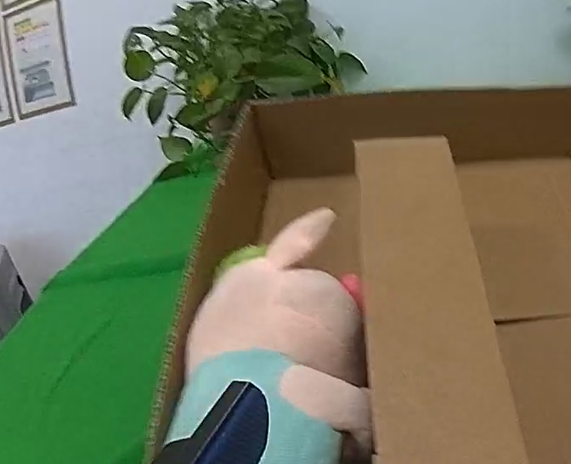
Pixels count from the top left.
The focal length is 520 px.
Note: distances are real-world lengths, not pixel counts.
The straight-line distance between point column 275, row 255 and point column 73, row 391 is 27.1 cm.
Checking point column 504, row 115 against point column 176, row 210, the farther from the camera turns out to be point column 176, row 210.
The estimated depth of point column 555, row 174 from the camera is 38.5 cm.
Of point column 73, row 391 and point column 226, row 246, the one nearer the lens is point column 226, row 246.
